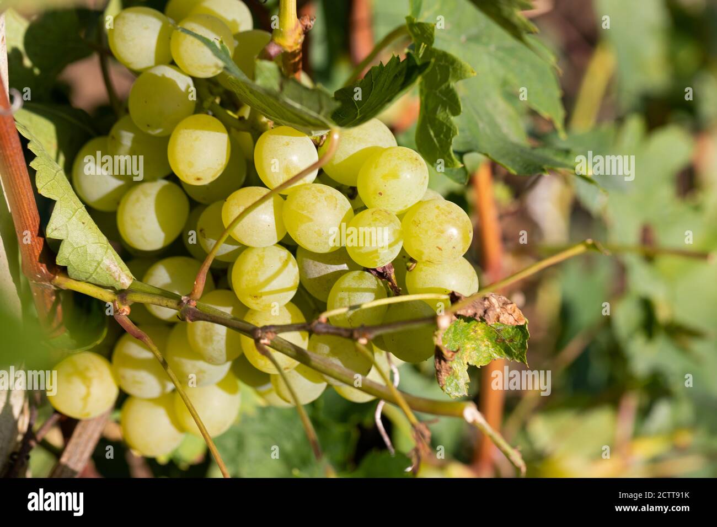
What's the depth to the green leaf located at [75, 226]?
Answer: ~19.1 centimetres.
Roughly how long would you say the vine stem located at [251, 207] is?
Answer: ~4.8 centimetres.
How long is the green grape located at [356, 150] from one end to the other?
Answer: ~1.8 centimetres.
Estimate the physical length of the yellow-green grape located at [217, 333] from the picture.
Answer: ~1.9 centimetres.
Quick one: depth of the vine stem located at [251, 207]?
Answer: ~17.9 centimetres.
